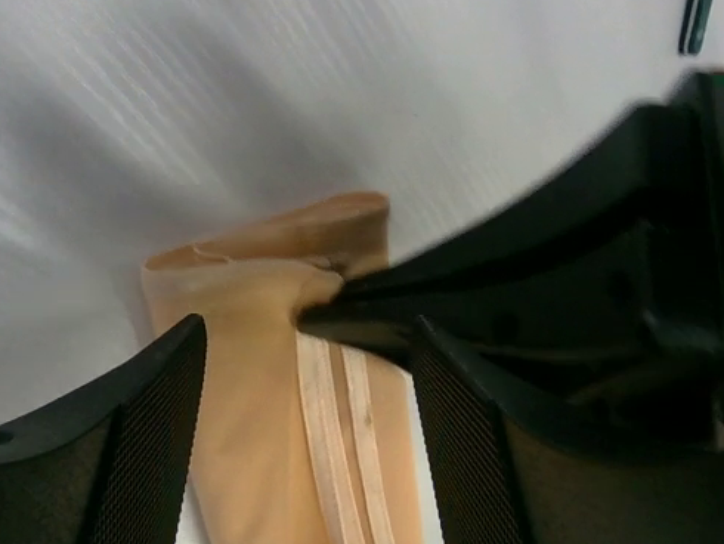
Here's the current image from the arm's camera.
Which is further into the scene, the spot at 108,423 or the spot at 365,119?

The spot at 365,119.

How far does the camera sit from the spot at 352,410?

21.8 cm.

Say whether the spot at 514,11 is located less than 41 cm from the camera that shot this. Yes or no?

Yes.

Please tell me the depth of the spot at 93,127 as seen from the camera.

14.1 cm.

